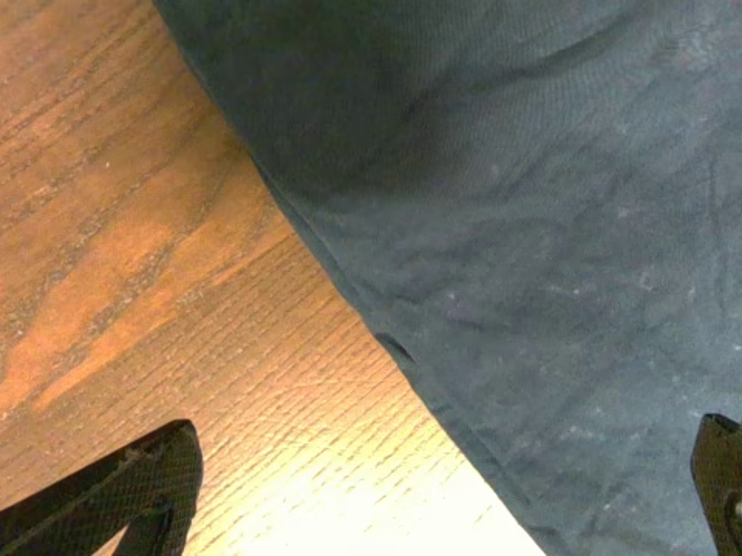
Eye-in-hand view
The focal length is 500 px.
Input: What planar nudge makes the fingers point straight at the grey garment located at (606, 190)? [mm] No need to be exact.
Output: right by 68, up by 17
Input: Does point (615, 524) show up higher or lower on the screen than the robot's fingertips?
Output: lower
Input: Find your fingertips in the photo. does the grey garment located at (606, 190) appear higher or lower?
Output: higher
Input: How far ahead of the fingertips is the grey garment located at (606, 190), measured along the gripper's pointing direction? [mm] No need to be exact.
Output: 134
